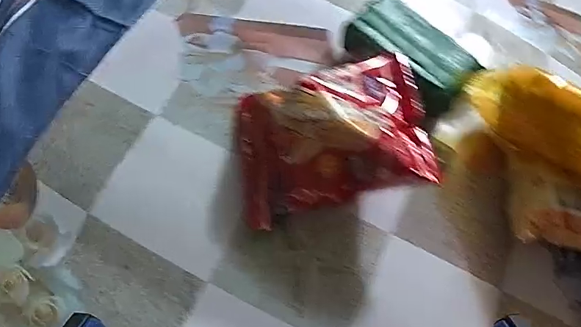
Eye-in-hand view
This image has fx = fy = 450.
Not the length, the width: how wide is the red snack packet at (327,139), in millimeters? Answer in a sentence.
Width-wise, the red snack packet at (327,139) comes in at 61 mm.

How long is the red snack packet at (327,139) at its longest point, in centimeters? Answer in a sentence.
Measured along its longest side, the red snack packet at (327,139) is about 8.9 cm.

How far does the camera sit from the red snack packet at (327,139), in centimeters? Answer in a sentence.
Relative to the camera, the red snack packet at (327,139) sits at a depth of 19.6 cm.

